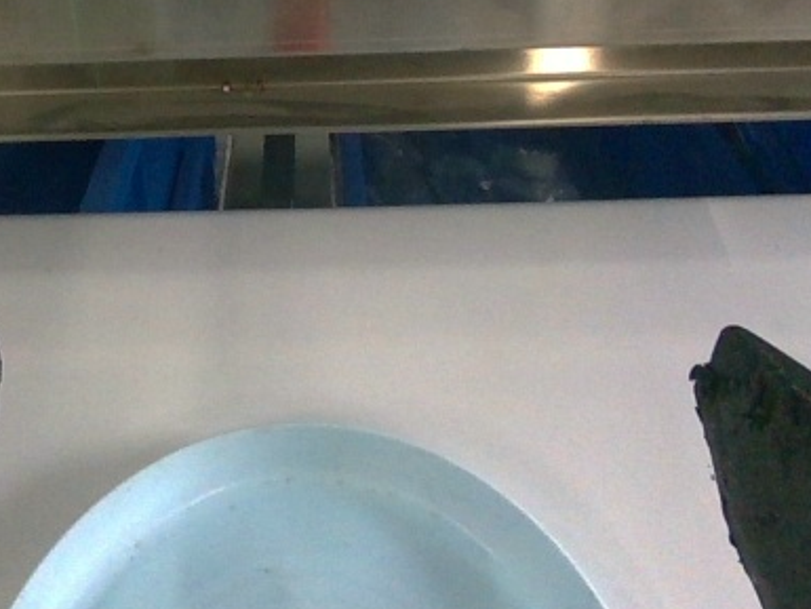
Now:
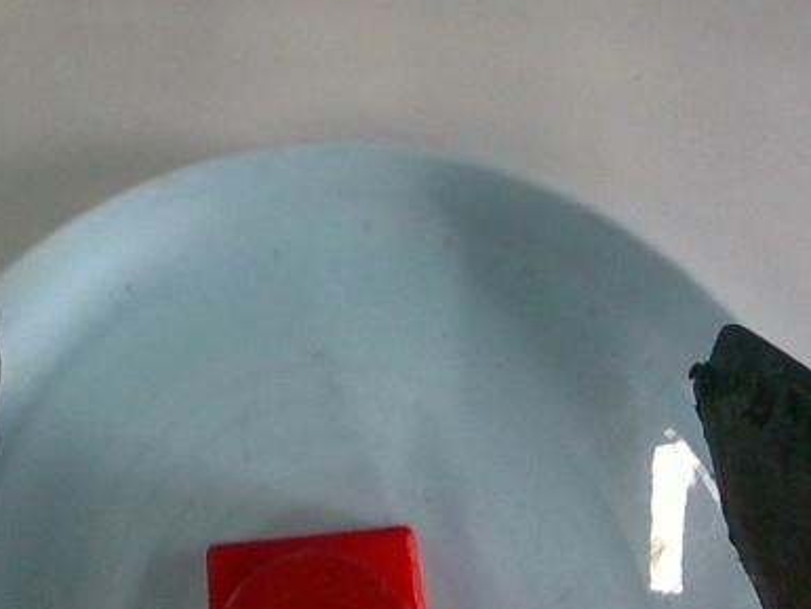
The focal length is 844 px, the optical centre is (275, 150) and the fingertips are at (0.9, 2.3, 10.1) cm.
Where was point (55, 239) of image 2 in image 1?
[88, 514]
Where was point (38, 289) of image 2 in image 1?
[76, 554]
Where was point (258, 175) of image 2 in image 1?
[215, 454]
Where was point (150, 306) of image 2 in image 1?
[152, 555]
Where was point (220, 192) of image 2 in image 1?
[191, 469]
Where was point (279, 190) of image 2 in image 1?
[229, 463]
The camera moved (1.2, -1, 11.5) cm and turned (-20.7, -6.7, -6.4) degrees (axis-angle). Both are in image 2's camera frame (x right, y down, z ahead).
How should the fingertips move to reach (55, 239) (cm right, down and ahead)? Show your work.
Same point in image 1: (88, 514)
Lens distortion: small
Corrected for the turn = (88, 514) rotated by (20.7, 6.7, 6.4) degrees = (181, 170)
Shift in x = 181 - 55 = 126 px
Pixels from centre = 181 - 275 = -94 px
Depth = (focal length * move right - pixels from centre * move ahead) / shift = (844 * 1.2 - (-94) * 11.5) / 126 = (1012.8 - (-1081)) / 126 = 2093.8 / 126 = 16.6 cm
Right of the camera = (x - centre x) * depth / focal length = (55 - 275) * 16.6 / 844 = -4.3 cm
Down from the camera = (y - centre y) * depth / focal length = (239 - 150) * 16.6 / 844 = 1.8 cm
From the fingertips = (right, down, depth) - fingertips = (-4.3, 1.8, 16.6) - (0.9, 2.3, 10.1) = (-5.2, -0.5, 6.5) cm
Would the fingertips close on that exact spot? no
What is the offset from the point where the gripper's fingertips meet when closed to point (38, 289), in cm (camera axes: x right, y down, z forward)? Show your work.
Same point in image 1: (76, 554)
Lens distortion: small
Corrected for the turn = (76, 554) rotated by (20.7, 6.7, 6.4) degrees = (169, 202)
Shift in x = 169 - 38 = 131 px
Pixels from centre = 169 - 275 = -106 px
Depth = (focal length * move right - pixels from centre * move ahead) / shift = (844 * 1.2 - (-106) * 11.5) / 131 = (1012.8 - (-1219)) / 131 = 2231.8 / 131 = 17.0 cm
Right of the camera = (x - centre x) * depth / focal length = (38 - 275) * 17.0 / 844 = -4.8 cm
Down from the camera = (y - centre y) * depth / focal length = (289 - 150) * 17.0 / 844 = 2.8 cm
From the fingertips = (right, down, depth) - fingertips = (-4.8, 2.8, 17.0) - (0.9, 2.3, 10.1) = (-5.7, 0.5, 6.9) cm
Would the fingertips close on that exact spot? no
